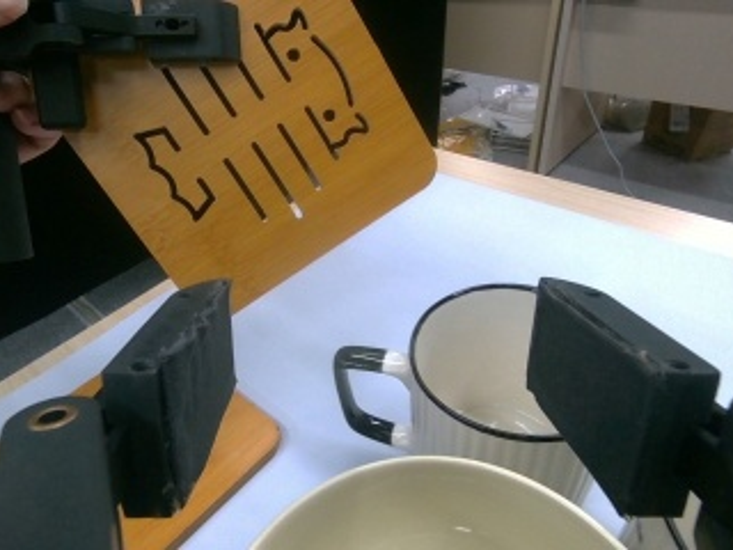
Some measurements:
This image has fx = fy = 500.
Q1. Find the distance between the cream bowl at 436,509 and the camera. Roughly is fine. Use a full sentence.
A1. From the lens, the cream bowl at 436,509 is about 16 centimeters away.

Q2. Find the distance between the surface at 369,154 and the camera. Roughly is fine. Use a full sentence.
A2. From the lens, the surface at 369,154 is about 24 centimeters away.

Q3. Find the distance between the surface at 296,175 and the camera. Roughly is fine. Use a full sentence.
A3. From the lens, the surface at 296,175 is about 23 centimeters away.

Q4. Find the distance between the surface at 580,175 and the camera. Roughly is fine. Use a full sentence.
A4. From the lens, the surface at 580,175 is about 182 centimeters away.

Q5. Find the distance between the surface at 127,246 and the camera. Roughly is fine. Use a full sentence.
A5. From the lens, the surface at 127,246 is about 132 centimeters away.

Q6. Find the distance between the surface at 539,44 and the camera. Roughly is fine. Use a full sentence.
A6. From the lens, the surface at 539,44 is about 161 centimeters away.

